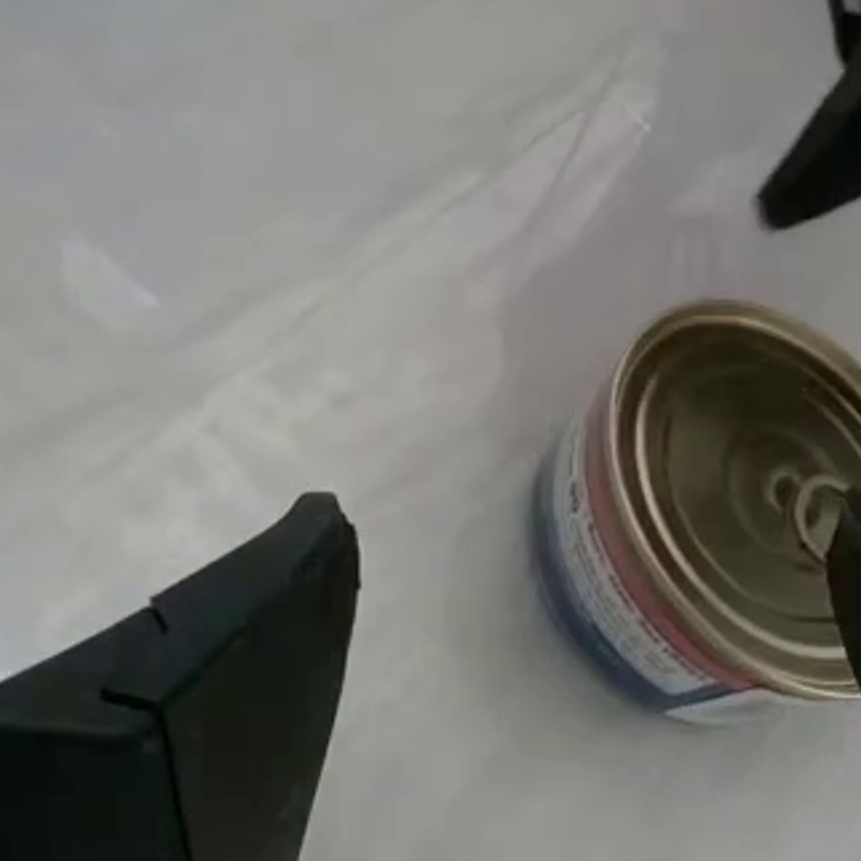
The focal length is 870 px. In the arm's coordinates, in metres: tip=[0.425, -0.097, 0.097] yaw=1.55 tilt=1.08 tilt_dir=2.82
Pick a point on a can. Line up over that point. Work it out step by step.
Can: at (744, 421)
Spot straight below the gripper: (370, 705)
Error right in the picture ≈ 0.057 m
Error up in the picture ≈ 0.053 m
Picture right, in the arm's axes = (cos(yaw), sin(yaw)) = (cos(1.55), sin(1.55)) = (0.021, 1.000)
Picture up, in the arm's axes = (-sin(yaw), cos(yaw)) = (-1.000, 0.021)
Move = error right × picture right + error up × picture up = 0.057 × (0.021, 1.000) + 0.053 × (-1.000, 0.021) = (-0.052, 0.058) m
New position = tip + move = (0.425, -0.097) + (-0.052, 0.058) = (0.373, -0.039) m
Distance to move = √((-0.052)² + 0.058²) = 0.078 m
Lined up already (within 0.02 m)? 0.078 ≥ 0.02, so no
